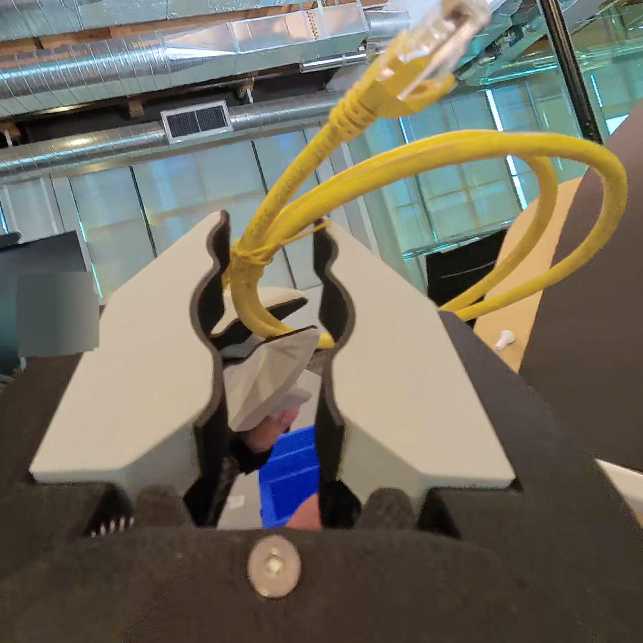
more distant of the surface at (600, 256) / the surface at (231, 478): the surface at (600, 256)
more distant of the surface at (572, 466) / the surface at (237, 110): the surface at (237, 110)
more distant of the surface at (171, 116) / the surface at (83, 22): the surface at (171, 116)
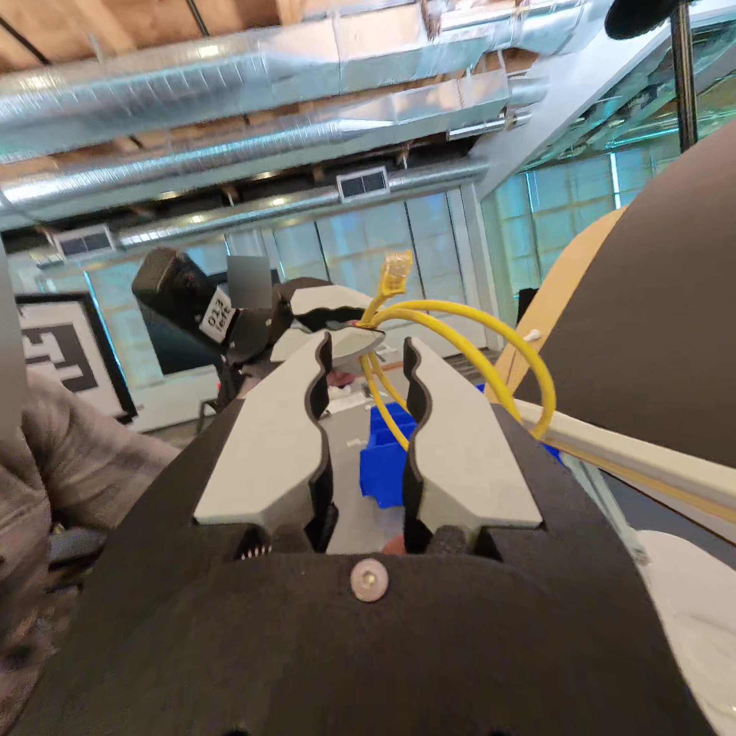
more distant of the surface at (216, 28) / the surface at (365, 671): the surface at (216, 28)
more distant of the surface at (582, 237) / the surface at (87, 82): the surface at (87, 82)
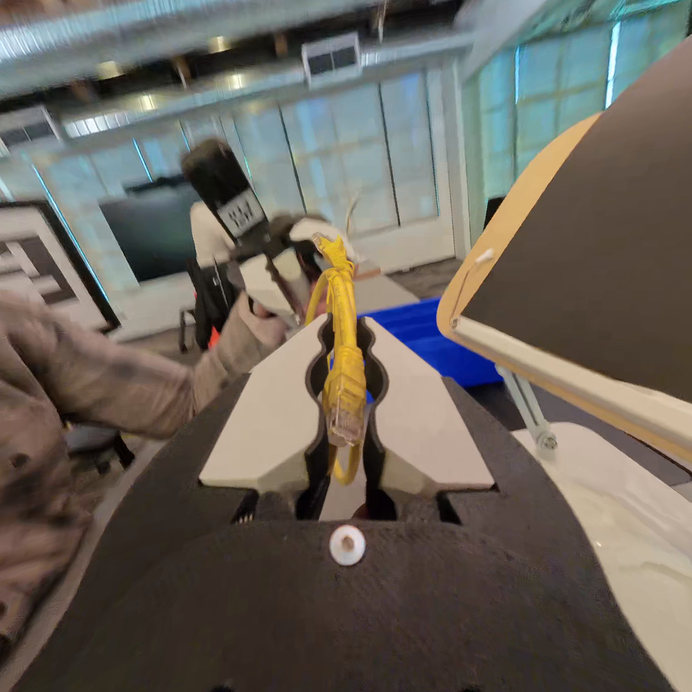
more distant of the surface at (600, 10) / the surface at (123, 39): the surface at (600, 10)
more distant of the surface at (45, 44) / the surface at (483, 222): the surface at (483, 222)
